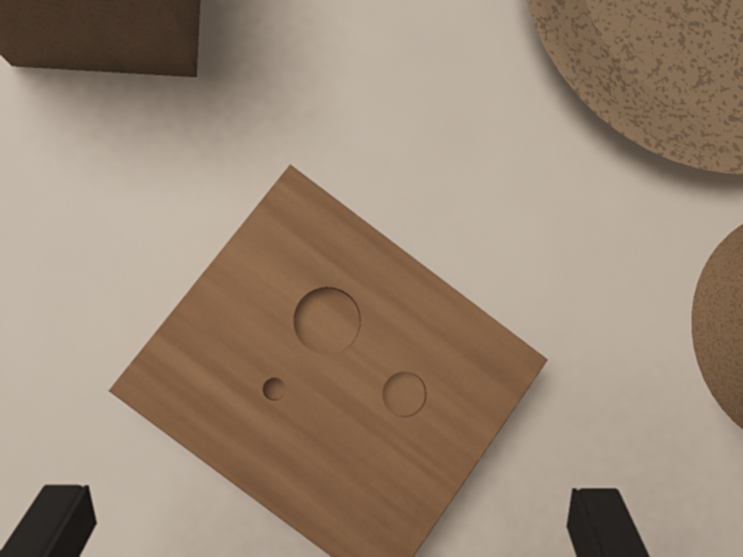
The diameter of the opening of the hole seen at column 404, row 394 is 14 millimeters.
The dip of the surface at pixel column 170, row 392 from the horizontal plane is 0°.
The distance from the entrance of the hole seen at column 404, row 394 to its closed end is 3 millimeters.
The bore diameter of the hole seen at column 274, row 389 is 7 millimeters.
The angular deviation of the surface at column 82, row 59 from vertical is 0°.
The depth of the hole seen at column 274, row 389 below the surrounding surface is 5 millimeters.
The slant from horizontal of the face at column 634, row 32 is 0°.
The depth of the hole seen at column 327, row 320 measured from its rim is 4 millimeters.
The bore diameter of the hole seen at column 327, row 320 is 21 millimeters.
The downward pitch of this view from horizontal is 81°.
